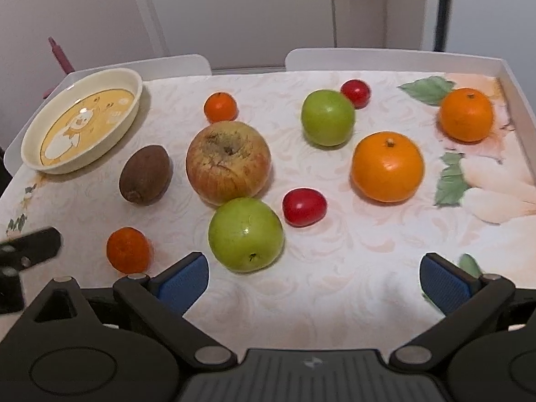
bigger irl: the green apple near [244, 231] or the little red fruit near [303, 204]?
green apple
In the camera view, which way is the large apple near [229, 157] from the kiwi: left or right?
right
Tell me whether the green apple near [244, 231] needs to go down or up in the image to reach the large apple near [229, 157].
up
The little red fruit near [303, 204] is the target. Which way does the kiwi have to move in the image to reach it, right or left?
right
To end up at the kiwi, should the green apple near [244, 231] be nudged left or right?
left
